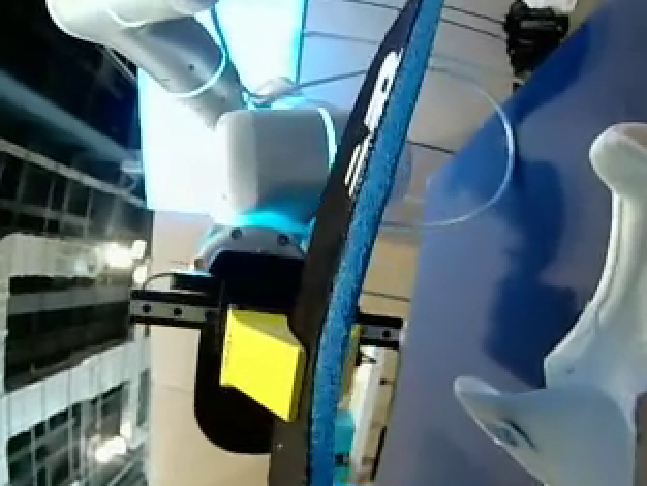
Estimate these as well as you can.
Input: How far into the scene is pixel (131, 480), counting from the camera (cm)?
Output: Maybe 523.3 centimeters.
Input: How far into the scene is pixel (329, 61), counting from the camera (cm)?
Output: Maybe 222.6 centimeters.
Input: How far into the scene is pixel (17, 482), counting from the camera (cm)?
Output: Maybe 344.4 centimeters.
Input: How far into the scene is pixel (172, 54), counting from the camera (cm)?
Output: Maybe 47.6 centimeters.
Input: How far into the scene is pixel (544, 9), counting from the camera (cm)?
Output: Maybe 179.7 centimeters.
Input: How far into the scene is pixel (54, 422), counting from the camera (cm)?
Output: Maybe 417.1 centimeters.
